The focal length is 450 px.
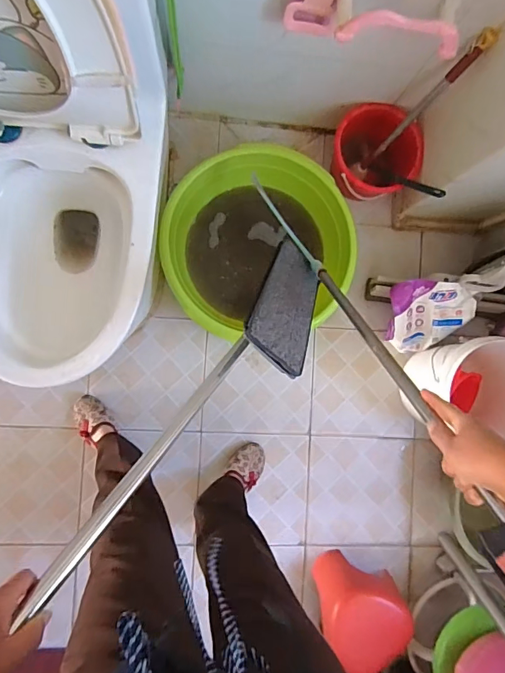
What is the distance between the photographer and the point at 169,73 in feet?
3.023

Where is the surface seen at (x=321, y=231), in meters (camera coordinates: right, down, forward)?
(0.182, -0.278, 1.168)

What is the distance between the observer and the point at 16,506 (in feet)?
3.802

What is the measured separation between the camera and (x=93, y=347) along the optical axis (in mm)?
815

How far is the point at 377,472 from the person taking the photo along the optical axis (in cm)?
126.7

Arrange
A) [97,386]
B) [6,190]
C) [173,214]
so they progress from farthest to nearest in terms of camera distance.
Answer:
1. [97,386]
2. [173,214]
3. [6,190]

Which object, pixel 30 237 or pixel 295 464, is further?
pixel 295 464

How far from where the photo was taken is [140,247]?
0.811 metres

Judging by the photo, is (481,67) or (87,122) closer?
(87,122)

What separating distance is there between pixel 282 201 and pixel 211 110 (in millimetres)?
309

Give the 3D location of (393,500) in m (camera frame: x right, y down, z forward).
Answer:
(0.397, 0.461, 1.266)

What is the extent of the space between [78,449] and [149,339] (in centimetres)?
33.1

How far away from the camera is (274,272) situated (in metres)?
0.803

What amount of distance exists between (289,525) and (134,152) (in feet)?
3.254

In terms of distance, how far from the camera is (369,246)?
124.1 centimetres

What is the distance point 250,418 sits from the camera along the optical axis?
122.6 cm

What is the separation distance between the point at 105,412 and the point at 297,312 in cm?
63.1

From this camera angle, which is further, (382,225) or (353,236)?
(382,225)

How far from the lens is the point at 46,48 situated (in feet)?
2.074

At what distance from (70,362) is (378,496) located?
0.909 meters

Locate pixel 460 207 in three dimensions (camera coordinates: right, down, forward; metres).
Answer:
(0.483, -0.301, 1.024)

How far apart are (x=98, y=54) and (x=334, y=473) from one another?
1.093 metres

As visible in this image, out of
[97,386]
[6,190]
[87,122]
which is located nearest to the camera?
[87,122]
